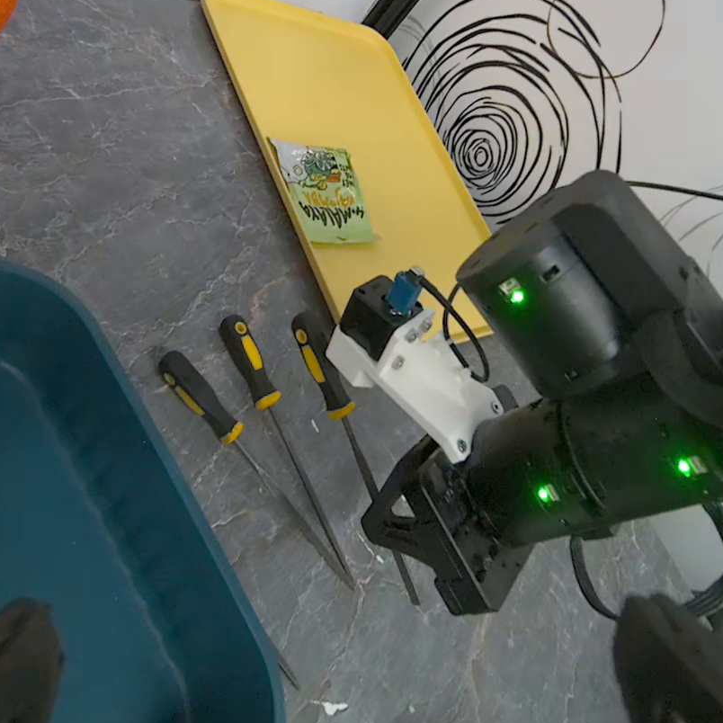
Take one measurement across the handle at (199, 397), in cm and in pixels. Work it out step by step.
Physical size ≈ 6.3 cm
Edge pixels: (163, 355), (236, 440)
Size in pixels = √((236 - 163)² + (440 - 355)²) = 112 px
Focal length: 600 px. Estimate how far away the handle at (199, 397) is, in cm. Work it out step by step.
Depth = focal length × physical size / size in pixels = 600 × 6.3 / 112 = 33.8 cm
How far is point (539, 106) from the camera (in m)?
0.69
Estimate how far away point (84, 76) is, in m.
0.44
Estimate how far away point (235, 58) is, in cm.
55.0
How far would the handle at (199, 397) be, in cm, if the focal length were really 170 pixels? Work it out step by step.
Depth = focal length × physical size / size in pixels = 170 × 6.3 / 112 = 9.6 cm
